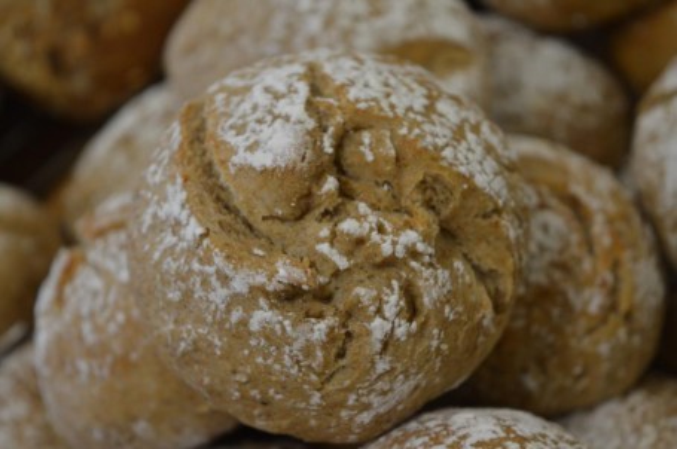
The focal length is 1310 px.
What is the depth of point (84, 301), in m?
0.37
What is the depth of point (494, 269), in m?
0.33
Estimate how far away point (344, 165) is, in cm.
31.3
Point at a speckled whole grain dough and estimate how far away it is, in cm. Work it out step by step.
Position in the image: (329, 243)
Endpoints: (198, 385), (460, 100)
Size in the image = √((460 − 198)² + (385 − 100)²) = 387 px
Actual size ≈ 9.3 cm
Distance from the camera = focal length × actual size ÷ size in the image = 1310 × 9.3 ÷ 387 = 31.5 cm
